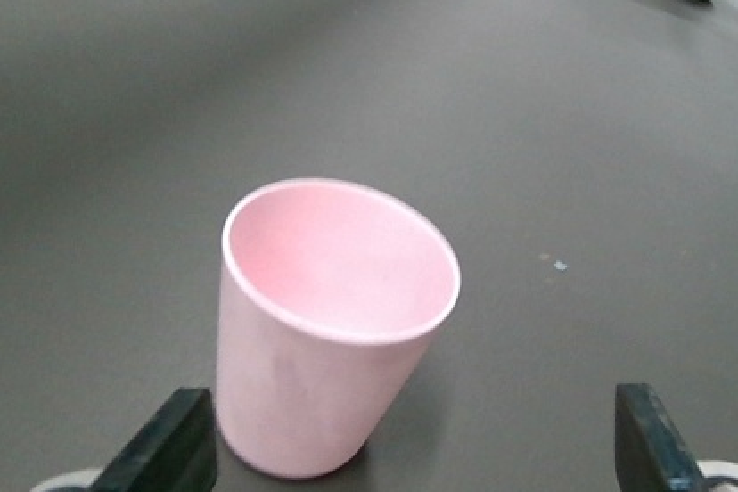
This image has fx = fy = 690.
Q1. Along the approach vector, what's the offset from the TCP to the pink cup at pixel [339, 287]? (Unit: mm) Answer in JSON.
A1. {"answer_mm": 98}

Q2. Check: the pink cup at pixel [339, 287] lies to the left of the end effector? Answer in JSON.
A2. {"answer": true}

